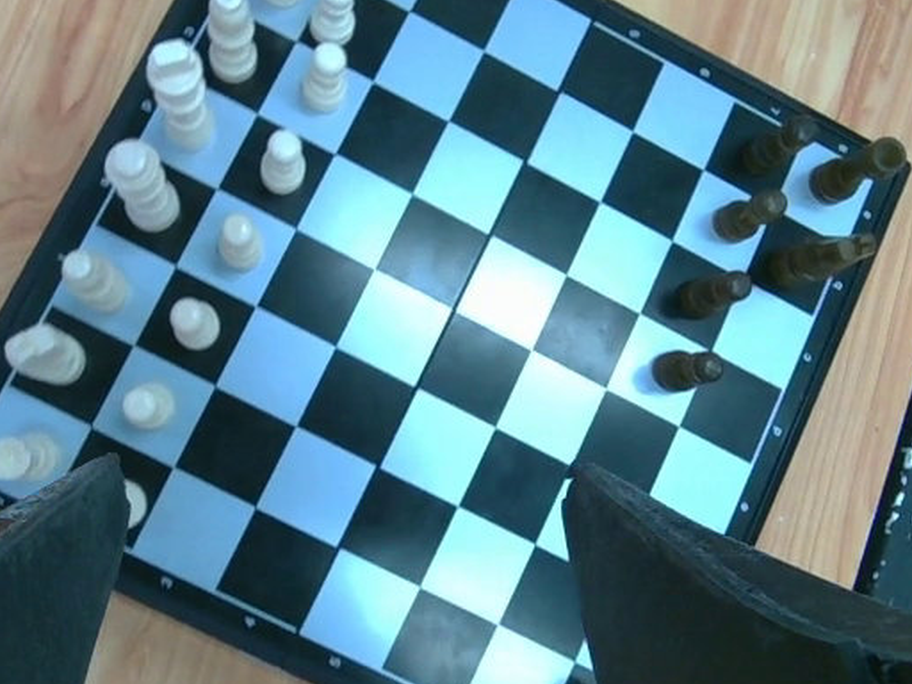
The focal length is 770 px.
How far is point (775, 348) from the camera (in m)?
0.294
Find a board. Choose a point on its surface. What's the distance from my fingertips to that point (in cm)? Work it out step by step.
Where the fingertips would meet: pixel (345, 478), depth ≈ 14.9 cm
Board: pixel (451, 323), depth ≈ 28.1 cm
Forward = object depth − fingertip depth = 28.1 − 14.9 = 13.2 cm
Right of the fingertips ≈ 3.7 cm
Down from the fingertips ≈ -4.1 cm
Distance = √(forward² + right² + down²) = √(13.2² + 3.7² + (-4.1)²) = 14.3 cm
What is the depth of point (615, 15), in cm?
29.7
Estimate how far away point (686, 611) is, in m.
0.096
